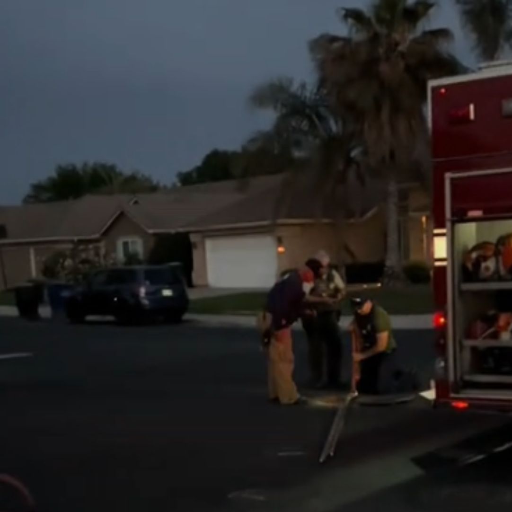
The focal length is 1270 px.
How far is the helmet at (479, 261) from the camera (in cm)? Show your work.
Endpoints: (479, 242), (479, 281)
Physical size ≈ 30.0 cm
Size in pixels = 281 - 242 = 39 px
Depth = focal length · physical size / size in pixels = 1270 · 30.0 / 39 = 976.9 cm
